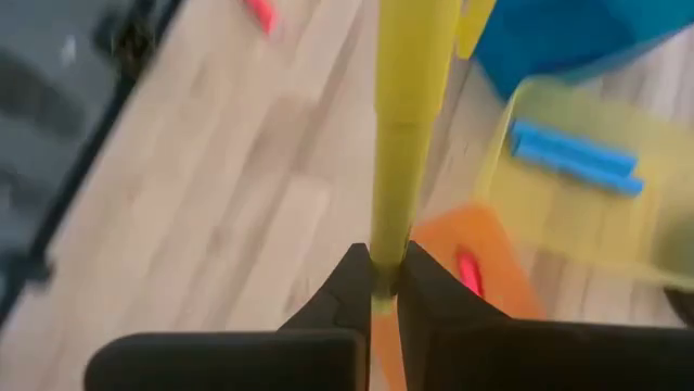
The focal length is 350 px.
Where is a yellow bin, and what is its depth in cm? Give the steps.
Location: (605, 228)
Edges: (576, 259), (629, 106)
Size in pixels = sqrt((629 - 576)**2 + (259 - 106)**2) = 162 px
Real size ~ 14.0 cm
Distance = focal length * real size / size in pixels = 350 * 14.0 / 162 = 30.2 cm
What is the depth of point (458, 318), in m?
0.062
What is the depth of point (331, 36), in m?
0.391
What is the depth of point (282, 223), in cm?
34.6
